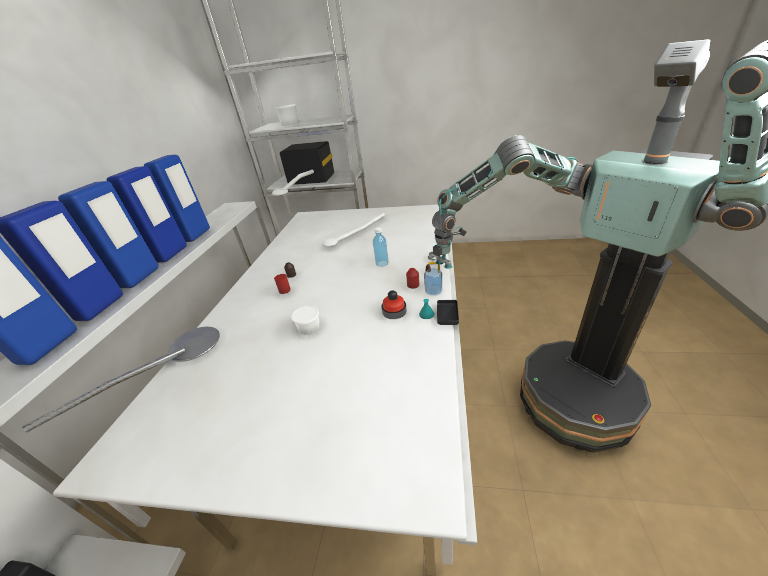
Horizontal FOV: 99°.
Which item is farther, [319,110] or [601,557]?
[319,110]

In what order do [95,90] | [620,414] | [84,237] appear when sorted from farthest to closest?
[95,90]
[620,414]
[84,237]

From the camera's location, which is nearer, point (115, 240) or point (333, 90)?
point (115, 240)

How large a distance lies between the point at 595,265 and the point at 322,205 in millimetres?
2698

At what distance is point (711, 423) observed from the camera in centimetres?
168.1

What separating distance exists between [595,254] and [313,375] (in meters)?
3.043

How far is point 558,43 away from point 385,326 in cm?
271.2

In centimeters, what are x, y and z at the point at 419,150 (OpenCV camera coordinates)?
(33.2, -128.5, 307.2)

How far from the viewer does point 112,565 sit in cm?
97.3

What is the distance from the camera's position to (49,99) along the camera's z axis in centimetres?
159.5

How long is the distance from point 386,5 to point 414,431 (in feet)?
9.881

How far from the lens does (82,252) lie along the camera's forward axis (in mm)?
1220

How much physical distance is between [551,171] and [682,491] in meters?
1.529

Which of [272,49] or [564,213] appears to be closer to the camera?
[272,49]

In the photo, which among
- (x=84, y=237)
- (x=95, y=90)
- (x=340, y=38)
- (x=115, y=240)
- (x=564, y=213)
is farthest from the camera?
(x=564, y=213)

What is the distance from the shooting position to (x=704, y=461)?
1540 millimetres

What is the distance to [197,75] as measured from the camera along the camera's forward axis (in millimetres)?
2588

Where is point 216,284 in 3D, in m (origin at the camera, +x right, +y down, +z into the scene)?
(-1.412, -0.030, 2.771)

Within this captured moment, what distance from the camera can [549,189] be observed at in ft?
10.254

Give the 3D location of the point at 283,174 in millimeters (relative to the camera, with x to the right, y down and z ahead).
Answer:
(-1030, -1164, 3371)

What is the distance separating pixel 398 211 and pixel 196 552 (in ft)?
6.755

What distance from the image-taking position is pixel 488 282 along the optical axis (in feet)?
9.517

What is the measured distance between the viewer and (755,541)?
4.225 feet
